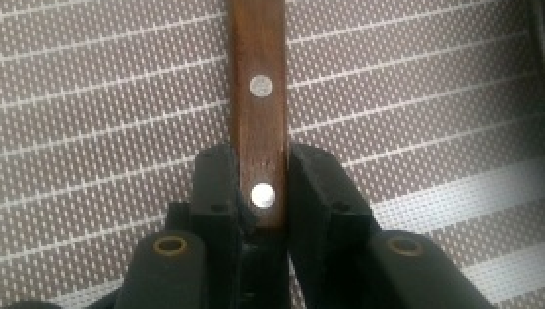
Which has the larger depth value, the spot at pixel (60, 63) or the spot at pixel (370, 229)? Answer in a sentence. In terms of distance to the camera, between the spot at pixel (60, 63) and the spot at pixel (370, 229) the larger belongs to the spot at pixel (60, 63).
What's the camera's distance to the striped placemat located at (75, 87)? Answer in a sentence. From the lens, the striped placemat located at (75, 87) is about 10.9 cm away.
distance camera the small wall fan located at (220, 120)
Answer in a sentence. There isn't a small wall fan in this view.
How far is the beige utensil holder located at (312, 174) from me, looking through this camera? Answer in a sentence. I don't see any beige utensil holder in this image.
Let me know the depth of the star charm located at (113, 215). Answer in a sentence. I can't answer that: there isn't a star charm in the photo.
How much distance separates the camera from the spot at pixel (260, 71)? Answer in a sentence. The spot at pixel (260, 71) is at a depth of 10.0 cm.
